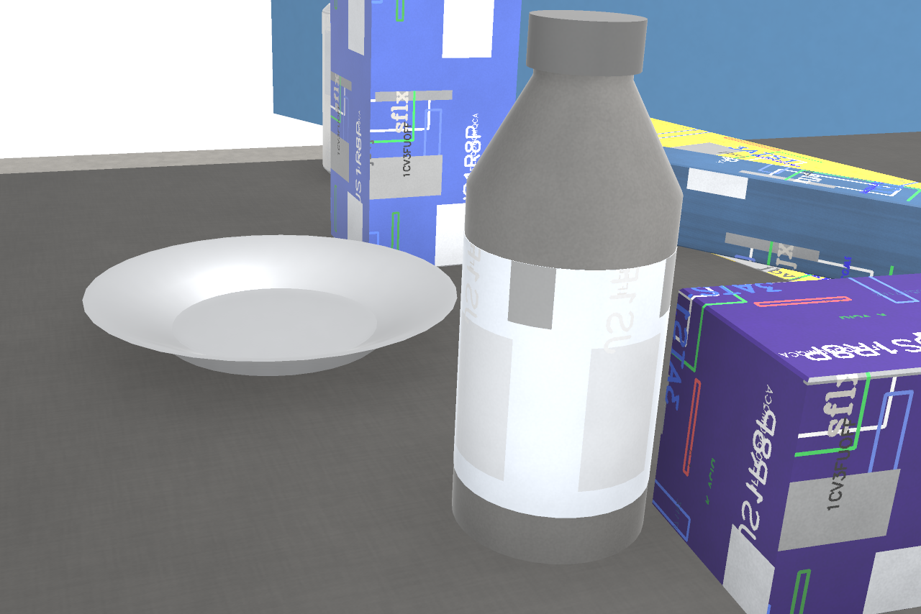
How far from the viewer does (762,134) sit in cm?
386.8

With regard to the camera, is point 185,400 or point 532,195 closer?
point 532,195

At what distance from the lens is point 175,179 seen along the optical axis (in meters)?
0.668

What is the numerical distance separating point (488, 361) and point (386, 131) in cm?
23.8

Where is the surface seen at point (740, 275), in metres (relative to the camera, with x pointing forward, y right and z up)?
(0.534, 0.144, 0.016)

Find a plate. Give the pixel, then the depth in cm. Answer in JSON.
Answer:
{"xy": [270, 302], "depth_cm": 45.7}

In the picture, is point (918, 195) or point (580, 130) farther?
point (918, 195)

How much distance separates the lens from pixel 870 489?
0.255m

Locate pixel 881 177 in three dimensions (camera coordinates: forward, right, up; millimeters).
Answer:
(758, 308, 95)

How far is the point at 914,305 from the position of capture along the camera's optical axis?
28.7 centimetres

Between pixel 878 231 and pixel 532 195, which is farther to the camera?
pixel 878 231

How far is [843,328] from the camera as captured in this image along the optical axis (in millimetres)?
268

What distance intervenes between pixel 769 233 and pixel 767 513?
31.3 cm

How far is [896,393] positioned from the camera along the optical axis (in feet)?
0.808

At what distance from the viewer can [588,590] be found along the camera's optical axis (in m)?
0.277

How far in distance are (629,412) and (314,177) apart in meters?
0.451

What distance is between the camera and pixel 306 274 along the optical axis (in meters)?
0.481

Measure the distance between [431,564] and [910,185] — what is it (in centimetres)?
58.4
